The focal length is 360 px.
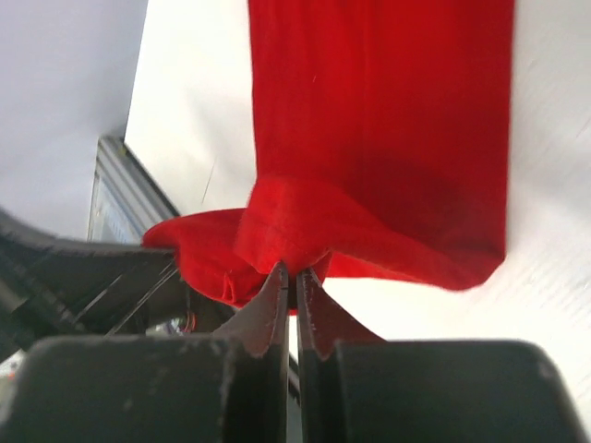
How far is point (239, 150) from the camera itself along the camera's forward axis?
35.7 centimetres

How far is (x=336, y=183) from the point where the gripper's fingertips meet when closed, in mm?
141

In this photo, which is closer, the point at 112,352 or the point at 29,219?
the point at 112,352

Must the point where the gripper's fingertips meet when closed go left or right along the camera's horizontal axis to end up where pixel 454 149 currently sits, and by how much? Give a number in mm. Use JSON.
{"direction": "right", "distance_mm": 99}

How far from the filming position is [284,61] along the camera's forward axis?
287 mm

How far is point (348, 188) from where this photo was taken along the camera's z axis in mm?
271

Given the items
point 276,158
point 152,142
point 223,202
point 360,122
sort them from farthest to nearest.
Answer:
point 152,142
point 223,202
point 276,158
point 360,122

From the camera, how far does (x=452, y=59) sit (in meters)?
0.211

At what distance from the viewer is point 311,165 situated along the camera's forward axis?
287 millimetres

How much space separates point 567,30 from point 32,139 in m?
0.648

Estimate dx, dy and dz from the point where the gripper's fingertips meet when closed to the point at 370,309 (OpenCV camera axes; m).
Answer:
(0.060, 0.048, 0.137)

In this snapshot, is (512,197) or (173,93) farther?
(173,93)

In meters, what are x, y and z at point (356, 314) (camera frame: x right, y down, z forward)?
(0.049, 0.071, 0.296)

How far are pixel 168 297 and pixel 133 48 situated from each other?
0.392 metres

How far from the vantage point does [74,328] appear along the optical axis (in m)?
0.201

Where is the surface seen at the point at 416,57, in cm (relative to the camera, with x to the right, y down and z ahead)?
(7.5, -10.7, 22.3)

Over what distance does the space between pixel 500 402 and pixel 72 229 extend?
801 mm

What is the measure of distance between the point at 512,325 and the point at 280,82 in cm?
24.5

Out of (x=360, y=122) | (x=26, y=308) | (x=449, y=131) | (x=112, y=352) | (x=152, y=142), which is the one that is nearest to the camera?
(x=112, y=352)

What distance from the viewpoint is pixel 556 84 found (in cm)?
18.7

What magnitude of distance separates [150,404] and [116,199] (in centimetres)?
61.9

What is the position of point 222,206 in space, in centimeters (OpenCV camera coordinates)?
(-8.3, -2.4, 39.4)

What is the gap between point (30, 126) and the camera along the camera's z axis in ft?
1.709

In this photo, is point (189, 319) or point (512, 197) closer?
point (512, 197)

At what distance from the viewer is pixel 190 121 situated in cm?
40.6

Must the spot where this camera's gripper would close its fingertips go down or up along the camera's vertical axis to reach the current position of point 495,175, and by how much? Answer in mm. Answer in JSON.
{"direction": "up", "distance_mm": 49}

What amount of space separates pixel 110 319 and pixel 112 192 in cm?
42.0
